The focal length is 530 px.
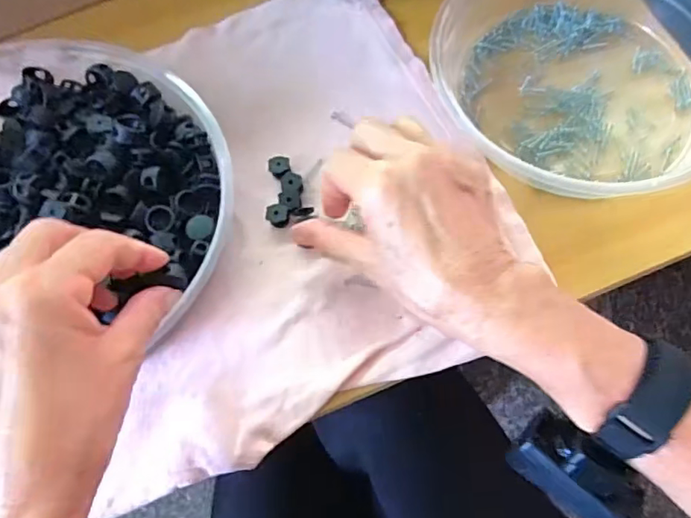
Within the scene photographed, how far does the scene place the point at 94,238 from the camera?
0.839ft

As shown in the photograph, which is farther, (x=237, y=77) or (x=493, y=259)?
(x=237, y=77)

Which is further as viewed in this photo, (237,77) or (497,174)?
(237,77)

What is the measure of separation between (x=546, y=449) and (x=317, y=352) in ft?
0.456

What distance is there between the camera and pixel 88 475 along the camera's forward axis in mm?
219

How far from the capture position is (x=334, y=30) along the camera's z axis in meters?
0.414

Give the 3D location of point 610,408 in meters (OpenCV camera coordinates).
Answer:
(0.122, 0.068, 0.223)

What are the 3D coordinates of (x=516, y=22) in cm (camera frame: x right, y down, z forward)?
(12.7, -17.0, 39.5)

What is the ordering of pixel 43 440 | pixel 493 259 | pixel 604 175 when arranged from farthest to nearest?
1. pixel 604 175
2. pixel 493 259
3. pixel 43 440

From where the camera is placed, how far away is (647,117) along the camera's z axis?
0.352 meters

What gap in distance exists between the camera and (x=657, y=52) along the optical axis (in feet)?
1.229

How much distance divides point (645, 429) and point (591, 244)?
0.158 meters

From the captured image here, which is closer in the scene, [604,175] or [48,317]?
[48,317]

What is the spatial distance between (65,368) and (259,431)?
0.349ft

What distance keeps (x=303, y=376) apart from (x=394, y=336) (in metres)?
0.057

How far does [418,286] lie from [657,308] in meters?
0.752

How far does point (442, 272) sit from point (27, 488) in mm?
185

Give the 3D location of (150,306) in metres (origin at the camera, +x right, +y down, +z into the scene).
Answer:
(-0.095, 0.026, 0.281)

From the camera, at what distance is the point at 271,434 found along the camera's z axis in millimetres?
291

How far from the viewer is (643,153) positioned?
34.1 cm

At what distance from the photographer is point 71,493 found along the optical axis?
0.693ft

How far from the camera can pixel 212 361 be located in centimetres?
31.4

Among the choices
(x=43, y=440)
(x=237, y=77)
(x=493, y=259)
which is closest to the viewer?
(x=43, y=440)
